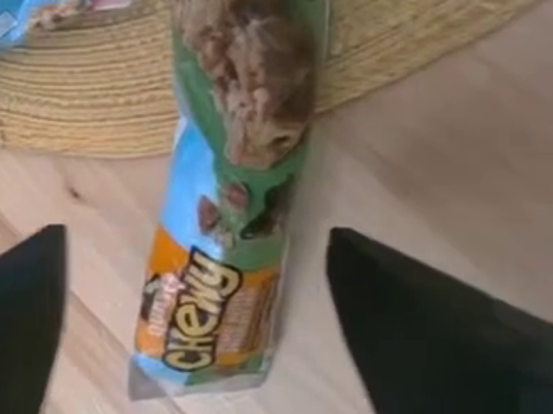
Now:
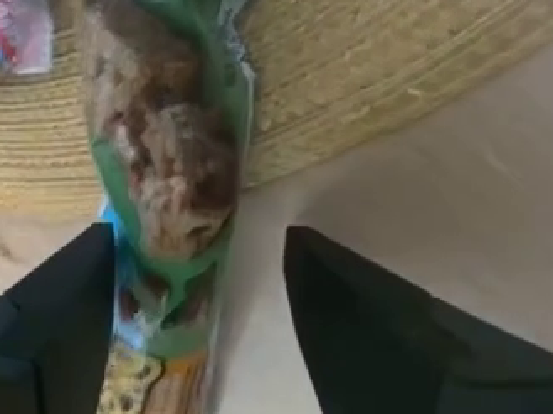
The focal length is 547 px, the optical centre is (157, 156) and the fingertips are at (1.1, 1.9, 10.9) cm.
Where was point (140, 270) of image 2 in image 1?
[221, 179]
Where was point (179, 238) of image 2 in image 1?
[261, 147]
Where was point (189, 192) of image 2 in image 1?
[271, 103]
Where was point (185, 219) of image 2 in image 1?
[267, 129]
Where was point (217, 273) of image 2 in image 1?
[293, 189]
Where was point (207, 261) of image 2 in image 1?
[285, 173]
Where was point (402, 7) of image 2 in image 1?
out of view
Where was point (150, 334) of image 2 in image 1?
[229, 244]
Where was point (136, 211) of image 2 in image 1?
[222, 121]
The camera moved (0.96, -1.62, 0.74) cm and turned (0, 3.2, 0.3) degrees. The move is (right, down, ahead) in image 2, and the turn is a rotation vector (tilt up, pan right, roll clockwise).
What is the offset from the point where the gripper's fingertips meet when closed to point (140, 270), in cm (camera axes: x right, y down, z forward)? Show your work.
In image 1: (221, 179)
Lens distortion: small
With the camera's turn undone = (221, 179) rotated by (0, -3.2, -0.3) degrees = (190, 179)
Disparity in y = 179 - 270 = -91 px
Pixels from centre = 179 - 156 = 23 px
Depth = (focal length × move down - pixels from centre × move ahead) / disparity = (547 × (-1.62) - 23 × 0.74) / (-91) = (-886.14 - 17.02) / (-91) = -903.16 / (-91) = 9.9 cm
Right of the camera = (x - centre x) × depth / focal length = (140 - 157) × 9.9 / 547 = -0.3 cm
Down from the camera = (y - centre y) × depth / focal length = (270 - 156) × 9.9 / 547 = 2.1 cm
Offset = (right, down, depth) - fingertips = (-0.3, 2.1, 9.9) - (1.1, 1.9, 10.9) = (-1.4, 0.2, -1.0) cm
Between the fingers? yes
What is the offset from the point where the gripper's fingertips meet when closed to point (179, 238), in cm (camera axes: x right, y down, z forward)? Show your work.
In image 1: (261, 147)
Lens distortion: small
With the camera's turn undone = (261, 147) rotated by (0, -3.2, -0.3) degrees = (230, 147)
Disparity in y = 147 - 238 = -91 px
Pixels from centre = 147 - 156 = -9 px
Depth = (focal length × move down - pixels from centre × move ahead) / disparity = (547 × (-1.62) - (-9) × 0.74) / (-91) = (-886.14 - (-6.66)) / (-91) = -879.48 / (-91) = 9.7 cm
Right of the camera = (x - centre x) × depth / focal length = (179 - 157) × 9.7 / 547 = 0.4 cm
Down from the camera = (y - centre y) × depth / focal length = (238 - 156) × 9.7 / 547 = 1.5 cm
Offset = (right, down, depth) - fingertips = (0.4, 1.5, 9.7) - (1.1, 1.9, 10.9) = (-0.7, -0.4, -1.2) cm
Between the fingers? yes
